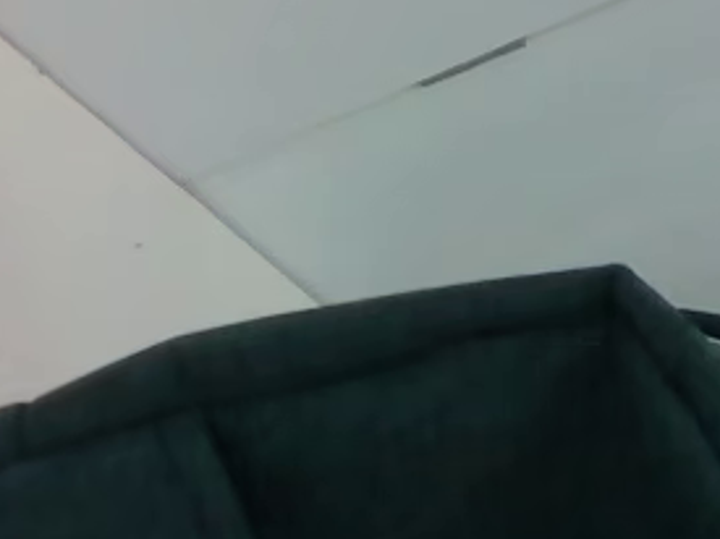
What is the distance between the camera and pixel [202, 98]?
Maybe 56.2 centimetres.
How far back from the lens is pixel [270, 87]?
It's about 56.5 centimetres away.
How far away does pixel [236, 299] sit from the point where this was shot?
64.0 centimetres.
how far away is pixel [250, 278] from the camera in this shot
Approximately 66.5 centimetres.
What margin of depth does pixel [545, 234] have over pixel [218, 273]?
Approximately 11.4 centimetres.
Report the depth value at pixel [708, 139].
Around 68.9 centimetres.
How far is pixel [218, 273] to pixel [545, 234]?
Best guess: 18.2 centimetres.
